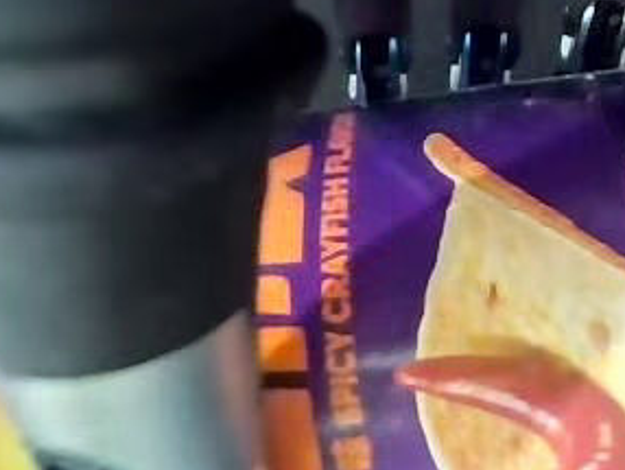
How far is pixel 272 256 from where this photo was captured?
0.308 feet

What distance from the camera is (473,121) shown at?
97 mm

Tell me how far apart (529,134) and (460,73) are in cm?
4.8

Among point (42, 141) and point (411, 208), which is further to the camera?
point (411, 208)

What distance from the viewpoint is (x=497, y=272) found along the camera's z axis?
0.290ft

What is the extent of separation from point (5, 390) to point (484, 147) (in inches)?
2.60

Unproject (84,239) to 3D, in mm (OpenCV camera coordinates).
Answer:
(-19, 0, 57)

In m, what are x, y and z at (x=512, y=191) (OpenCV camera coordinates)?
(0.028, -0.006, 0.090)

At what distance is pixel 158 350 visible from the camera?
0.07 m

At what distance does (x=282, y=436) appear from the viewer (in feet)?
0.30

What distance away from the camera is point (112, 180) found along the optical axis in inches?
2.10

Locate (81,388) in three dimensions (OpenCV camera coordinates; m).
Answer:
(-0.022, 0.014, 0.067)

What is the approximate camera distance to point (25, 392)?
0.226 feet

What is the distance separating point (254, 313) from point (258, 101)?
0.03 meters

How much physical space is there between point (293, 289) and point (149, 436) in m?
0.03

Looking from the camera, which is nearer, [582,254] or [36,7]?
[36,7]

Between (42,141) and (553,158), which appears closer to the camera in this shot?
(42,141)

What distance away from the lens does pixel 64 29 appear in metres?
0.05

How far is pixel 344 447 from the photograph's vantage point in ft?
0.30

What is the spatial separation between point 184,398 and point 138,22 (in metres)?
0.04
